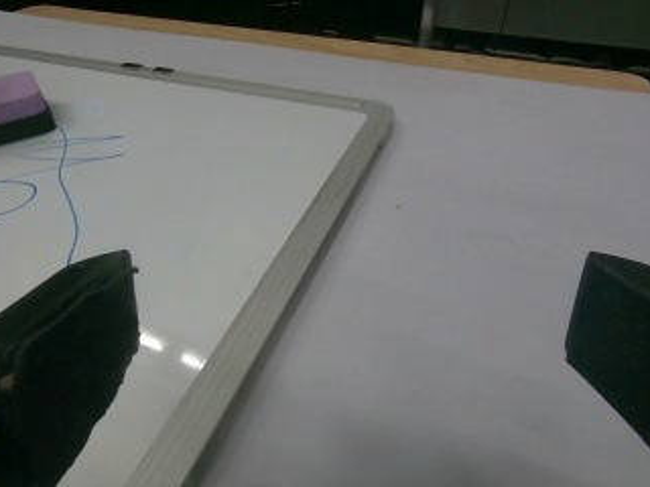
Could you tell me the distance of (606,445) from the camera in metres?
0.153

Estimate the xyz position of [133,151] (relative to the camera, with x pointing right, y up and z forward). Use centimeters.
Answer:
(-12.4, 6.0, 27.9)

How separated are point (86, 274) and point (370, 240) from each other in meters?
0.166

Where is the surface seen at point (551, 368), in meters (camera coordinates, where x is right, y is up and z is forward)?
(0.088, -0.049, 0.174)

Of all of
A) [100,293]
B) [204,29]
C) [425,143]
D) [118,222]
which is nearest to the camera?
[100,293]

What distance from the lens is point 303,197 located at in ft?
0.806

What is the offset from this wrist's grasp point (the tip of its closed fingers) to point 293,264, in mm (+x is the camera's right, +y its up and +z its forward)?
(-19, -1, 92)

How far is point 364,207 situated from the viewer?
0.244 metres

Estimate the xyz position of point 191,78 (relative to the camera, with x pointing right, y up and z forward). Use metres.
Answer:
(-0.109, 0.135, 0.354)

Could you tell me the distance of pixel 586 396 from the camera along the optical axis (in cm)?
16.6

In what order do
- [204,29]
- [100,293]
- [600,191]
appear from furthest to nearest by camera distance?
[204,29], [600,191], [100,293]

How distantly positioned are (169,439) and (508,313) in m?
0.144

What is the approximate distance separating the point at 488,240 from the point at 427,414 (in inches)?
4.02

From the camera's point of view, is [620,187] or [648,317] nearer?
[648,317]

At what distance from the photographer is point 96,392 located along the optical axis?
69 mm

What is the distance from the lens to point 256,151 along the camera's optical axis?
0.913 ft

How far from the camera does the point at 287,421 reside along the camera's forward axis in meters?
0.158

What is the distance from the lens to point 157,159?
27.3cm

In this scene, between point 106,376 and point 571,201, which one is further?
point 571,201

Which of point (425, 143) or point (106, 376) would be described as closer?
point (106, 376)

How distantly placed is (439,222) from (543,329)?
0.245ft

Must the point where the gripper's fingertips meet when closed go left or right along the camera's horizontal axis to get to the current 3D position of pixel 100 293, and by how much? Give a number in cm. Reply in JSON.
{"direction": "left", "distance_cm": 4.0}

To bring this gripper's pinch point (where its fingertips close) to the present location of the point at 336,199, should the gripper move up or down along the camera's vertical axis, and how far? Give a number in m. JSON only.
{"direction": "up", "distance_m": 0.032}

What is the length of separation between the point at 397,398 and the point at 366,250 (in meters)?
0.078

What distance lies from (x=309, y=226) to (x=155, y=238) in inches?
3.12

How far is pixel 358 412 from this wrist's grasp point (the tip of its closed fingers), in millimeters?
72

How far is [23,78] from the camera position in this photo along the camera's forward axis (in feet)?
0.967
